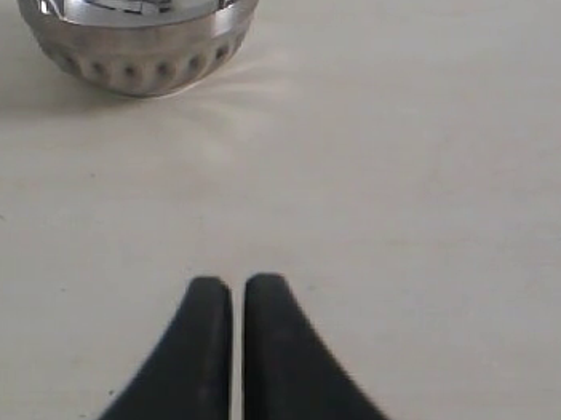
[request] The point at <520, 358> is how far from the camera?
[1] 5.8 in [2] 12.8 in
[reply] 2
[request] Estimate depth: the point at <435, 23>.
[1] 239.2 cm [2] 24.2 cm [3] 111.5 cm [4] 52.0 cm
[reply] 4
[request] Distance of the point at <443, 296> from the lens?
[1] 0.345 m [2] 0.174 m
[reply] 1
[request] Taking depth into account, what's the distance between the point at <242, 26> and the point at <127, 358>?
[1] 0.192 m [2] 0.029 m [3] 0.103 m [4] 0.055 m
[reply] 1
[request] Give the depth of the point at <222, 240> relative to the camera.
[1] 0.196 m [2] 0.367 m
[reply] 2
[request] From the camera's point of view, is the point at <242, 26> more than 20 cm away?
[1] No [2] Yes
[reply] 2
